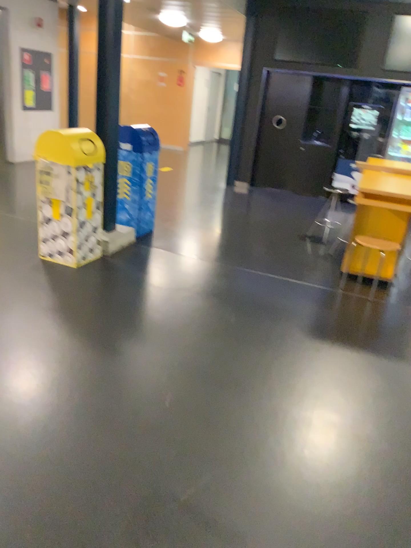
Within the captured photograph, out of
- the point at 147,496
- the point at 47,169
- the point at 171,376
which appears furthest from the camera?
the point at 47,169

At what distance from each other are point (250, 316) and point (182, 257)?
3.96 feet

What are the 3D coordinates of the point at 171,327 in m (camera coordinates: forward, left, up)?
(2.98, 0.22, -0.39)

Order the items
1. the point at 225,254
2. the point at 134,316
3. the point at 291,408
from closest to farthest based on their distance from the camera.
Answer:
the point at 291,408
the point at 134,316
the point at 225,254

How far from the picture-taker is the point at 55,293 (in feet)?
10.8

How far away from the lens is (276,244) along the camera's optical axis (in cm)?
487

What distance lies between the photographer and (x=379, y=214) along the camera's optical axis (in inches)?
141

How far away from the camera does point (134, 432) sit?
204 cm

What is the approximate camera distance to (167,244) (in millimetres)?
4520

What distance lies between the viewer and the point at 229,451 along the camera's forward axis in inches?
78.6

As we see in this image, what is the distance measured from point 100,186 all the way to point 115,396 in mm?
2138

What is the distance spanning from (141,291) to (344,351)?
152 centimetres

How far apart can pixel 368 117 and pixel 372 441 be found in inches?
137

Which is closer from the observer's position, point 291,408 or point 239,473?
point 239,473

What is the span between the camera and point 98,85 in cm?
386

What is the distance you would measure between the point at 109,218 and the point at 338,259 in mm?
2330

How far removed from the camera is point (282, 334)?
307 cm

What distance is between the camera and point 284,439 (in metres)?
2.11

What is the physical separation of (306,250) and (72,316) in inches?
106

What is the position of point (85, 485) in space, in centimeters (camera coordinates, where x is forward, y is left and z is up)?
(174, 46, -83)

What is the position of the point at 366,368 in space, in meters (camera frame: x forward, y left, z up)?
(2.77, -0.98, -0.61)

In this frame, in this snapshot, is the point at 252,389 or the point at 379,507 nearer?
the point at 379,507

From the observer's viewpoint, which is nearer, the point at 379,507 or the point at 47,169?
the point at 379,507
